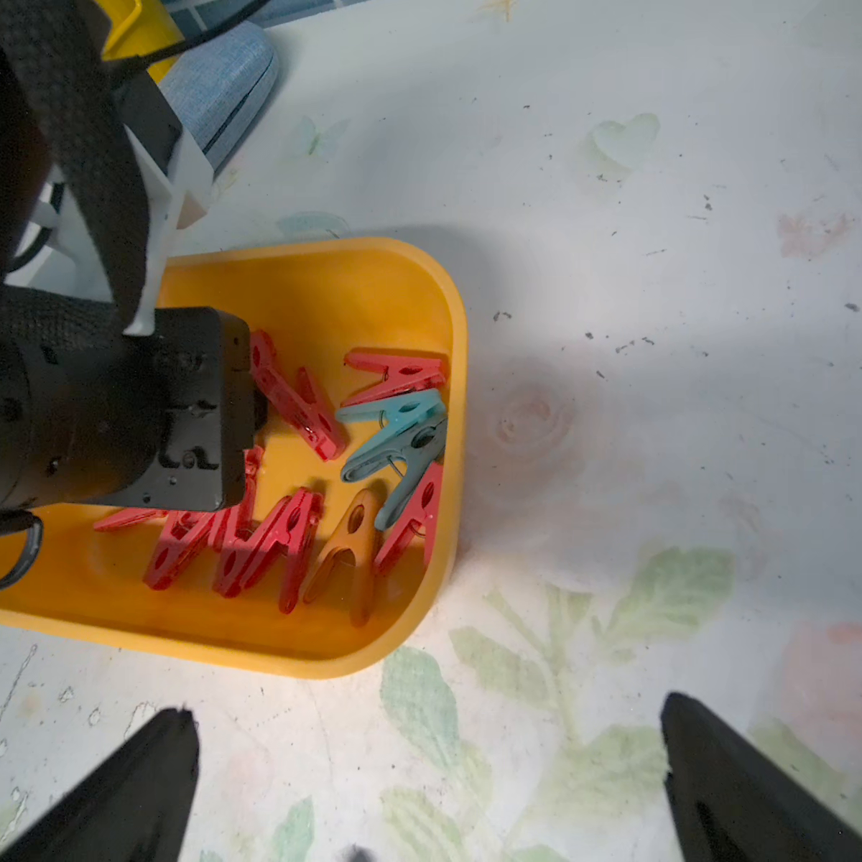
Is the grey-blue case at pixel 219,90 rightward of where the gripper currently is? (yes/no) No.
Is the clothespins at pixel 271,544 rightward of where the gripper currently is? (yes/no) No.
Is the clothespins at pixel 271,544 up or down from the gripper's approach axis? down
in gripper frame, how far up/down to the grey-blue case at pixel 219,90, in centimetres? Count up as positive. 14.1
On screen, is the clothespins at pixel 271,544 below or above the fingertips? Above.
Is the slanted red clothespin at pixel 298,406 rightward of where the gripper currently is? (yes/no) No.
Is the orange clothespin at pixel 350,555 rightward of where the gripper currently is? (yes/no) No.
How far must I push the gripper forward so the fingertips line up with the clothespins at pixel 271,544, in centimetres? 13.5
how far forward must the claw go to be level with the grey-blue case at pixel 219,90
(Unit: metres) 0.323
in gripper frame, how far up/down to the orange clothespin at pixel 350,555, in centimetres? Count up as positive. -6.2
